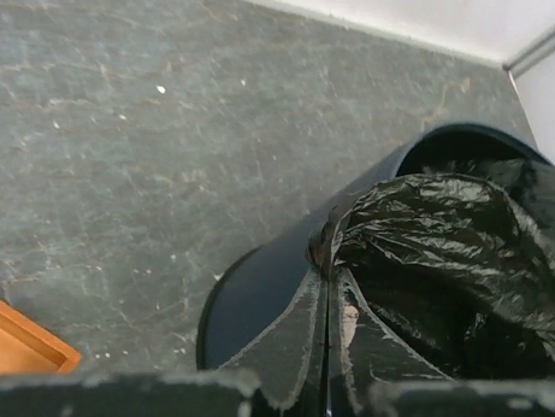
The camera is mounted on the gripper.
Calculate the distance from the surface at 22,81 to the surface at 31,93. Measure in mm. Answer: About 14mm, straight-line.
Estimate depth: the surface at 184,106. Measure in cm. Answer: It's about 55cm away.
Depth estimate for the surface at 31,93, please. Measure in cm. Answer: 49cm, roughly.
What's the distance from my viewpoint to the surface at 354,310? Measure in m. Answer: Close to 0.11m.
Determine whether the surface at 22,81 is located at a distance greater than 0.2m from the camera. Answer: yes
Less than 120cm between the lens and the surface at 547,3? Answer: yes
